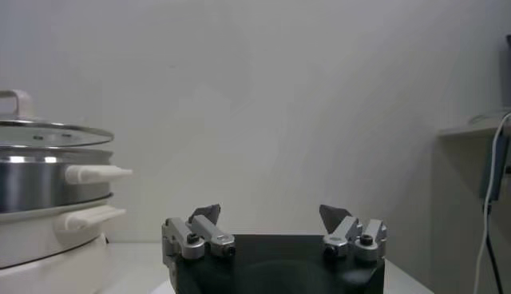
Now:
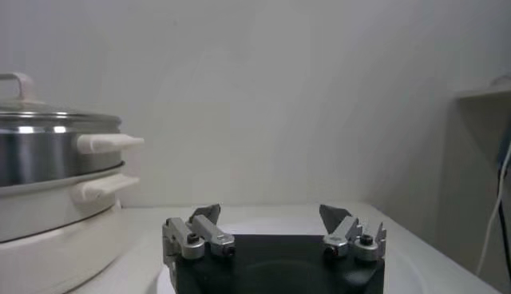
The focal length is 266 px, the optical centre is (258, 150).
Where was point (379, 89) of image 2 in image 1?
[365, 126]
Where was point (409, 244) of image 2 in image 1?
[399, 281]
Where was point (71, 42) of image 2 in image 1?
[72, 80]
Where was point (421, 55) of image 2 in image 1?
[402, 96]
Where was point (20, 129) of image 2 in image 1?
[11, 158]
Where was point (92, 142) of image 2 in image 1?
[80, 173]
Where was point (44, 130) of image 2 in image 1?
[35, 160]
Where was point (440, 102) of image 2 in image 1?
[423, 139]
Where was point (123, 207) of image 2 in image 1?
[108, 241]
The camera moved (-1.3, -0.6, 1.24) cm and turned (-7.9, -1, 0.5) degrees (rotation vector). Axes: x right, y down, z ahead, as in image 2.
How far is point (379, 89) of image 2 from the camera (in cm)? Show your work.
Same point in image 1: (365, 126)
Lens distortion: small
Corrected for the turn = (365, 126) rotated by (7.9, 1, -0.5) degrees = (373, 87)
Parallax in x = 373 - 379 = -6 px, too small to triangulate
Depth by eye ~ 66.6 cm
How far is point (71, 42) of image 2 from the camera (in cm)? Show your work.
Same point in image 1: (72, 80)
Lens distortion: small
Corrected for the turn = (72, 80) rotated by (7.9, 1, -0.5) degrees = (70, 42)
Parallax in x = 70 - 71 = -1 px, too small to triangulate
Depth by eye ~ 65.1 cm
